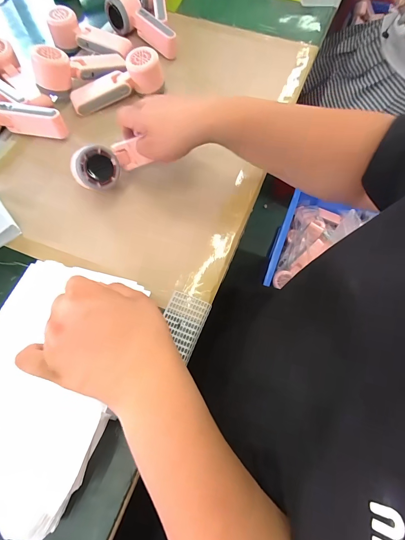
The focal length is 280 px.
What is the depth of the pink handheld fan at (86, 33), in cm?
53.8
